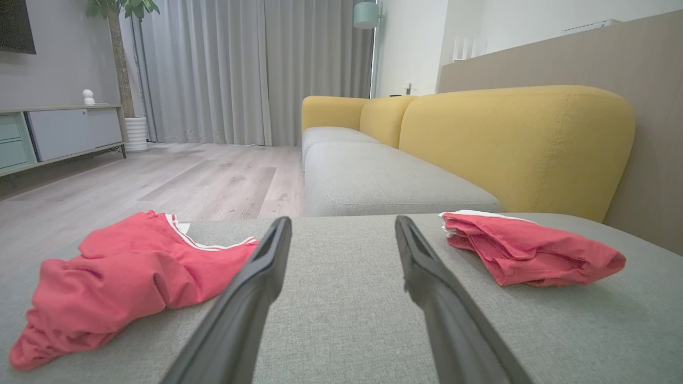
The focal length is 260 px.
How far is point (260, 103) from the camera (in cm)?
344.4
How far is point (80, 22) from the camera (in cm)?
222.2
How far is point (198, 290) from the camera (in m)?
0.261
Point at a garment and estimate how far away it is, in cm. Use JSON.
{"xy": [541, 256], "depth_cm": 29.4}
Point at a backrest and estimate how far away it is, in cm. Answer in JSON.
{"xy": [534, 142], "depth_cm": 73.3}
